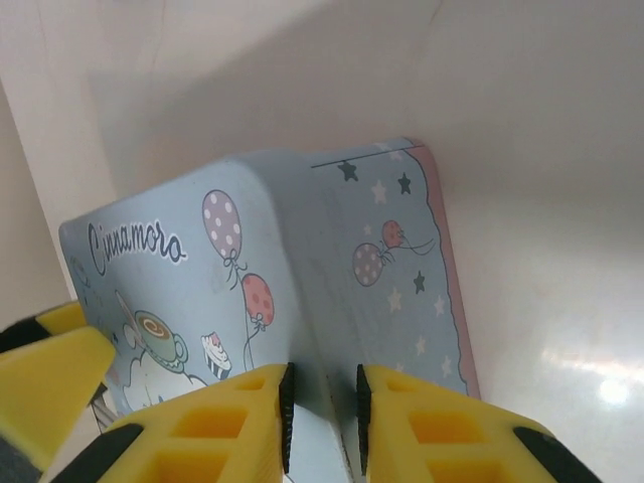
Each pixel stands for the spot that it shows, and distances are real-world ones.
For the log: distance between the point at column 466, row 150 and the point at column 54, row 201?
Estimated: 0.49 metres.

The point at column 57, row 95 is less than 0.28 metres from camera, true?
no

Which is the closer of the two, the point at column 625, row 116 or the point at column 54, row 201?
The point at column 625, row 116 is closer.

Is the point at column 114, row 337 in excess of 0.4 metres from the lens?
no

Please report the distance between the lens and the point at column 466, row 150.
0.13 metres from the camera.

